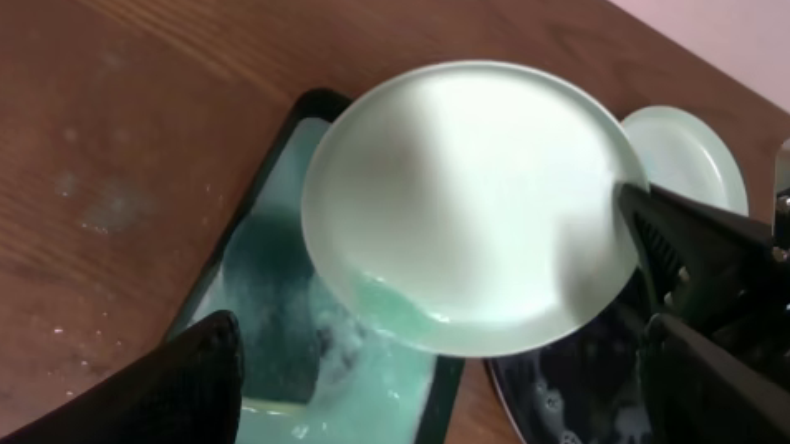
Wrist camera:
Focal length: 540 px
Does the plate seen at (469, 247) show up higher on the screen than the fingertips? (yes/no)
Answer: Yes
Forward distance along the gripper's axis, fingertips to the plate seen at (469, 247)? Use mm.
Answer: 178 millimetres
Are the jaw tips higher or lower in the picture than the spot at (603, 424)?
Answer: Higher
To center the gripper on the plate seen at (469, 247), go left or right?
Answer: Right
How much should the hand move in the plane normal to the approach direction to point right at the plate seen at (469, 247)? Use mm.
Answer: 16 millimetres to the right / 110 millimetres down
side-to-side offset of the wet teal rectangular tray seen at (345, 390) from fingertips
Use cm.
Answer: 6.6 centimetres to the left
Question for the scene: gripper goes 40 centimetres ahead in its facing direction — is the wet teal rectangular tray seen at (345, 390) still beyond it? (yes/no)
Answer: No
